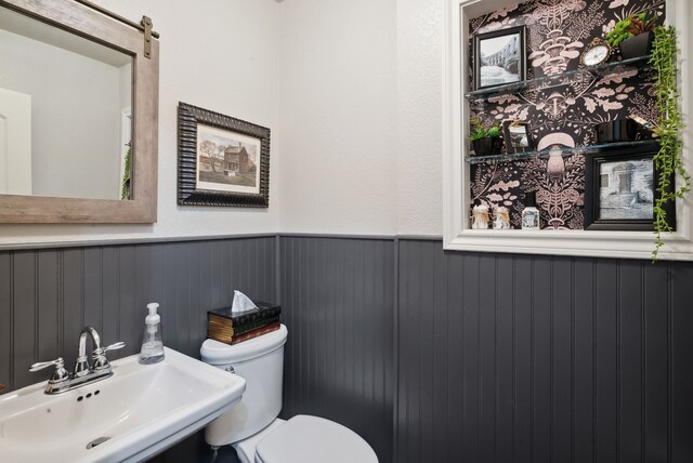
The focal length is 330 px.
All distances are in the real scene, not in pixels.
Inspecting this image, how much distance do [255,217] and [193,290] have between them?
49cm

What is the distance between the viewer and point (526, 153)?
119 cm

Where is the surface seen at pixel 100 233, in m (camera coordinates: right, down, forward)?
(-0.87, 0.01, 1.16)

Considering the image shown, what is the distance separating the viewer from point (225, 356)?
4.38 feet

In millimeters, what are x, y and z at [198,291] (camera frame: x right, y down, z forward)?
(-659, 268, 1466)

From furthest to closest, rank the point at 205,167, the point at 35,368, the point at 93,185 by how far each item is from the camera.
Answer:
the point at 205,167 → the point at 93,185 → the point at 35,368

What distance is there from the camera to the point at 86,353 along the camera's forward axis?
3.61ft

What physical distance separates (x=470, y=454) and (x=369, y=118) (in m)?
1.46

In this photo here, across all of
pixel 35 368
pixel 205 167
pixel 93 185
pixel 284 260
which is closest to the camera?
pixel 35 368

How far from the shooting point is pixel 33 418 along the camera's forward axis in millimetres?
911

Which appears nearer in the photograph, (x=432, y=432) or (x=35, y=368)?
(x=35, y=368)

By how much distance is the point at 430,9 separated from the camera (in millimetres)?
1296

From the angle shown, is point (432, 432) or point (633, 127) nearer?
point (633, 127)

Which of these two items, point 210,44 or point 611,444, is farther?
point 210,44

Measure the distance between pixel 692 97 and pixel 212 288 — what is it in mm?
1797

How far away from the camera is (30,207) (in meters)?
1.00

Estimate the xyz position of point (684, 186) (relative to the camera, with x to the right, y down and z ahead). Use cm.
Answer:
(94, -12, 91)

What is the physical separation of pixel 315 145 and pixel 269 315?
2.95 ft

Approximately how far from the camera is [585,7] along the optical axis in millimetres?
1125

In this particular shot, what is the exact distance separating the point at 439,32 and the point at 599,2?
0.52 metres

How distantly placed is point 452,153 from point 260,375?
1.23 m

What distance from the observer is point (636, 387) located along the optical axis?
983 millimetres

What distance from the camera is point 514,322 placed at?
115 cm
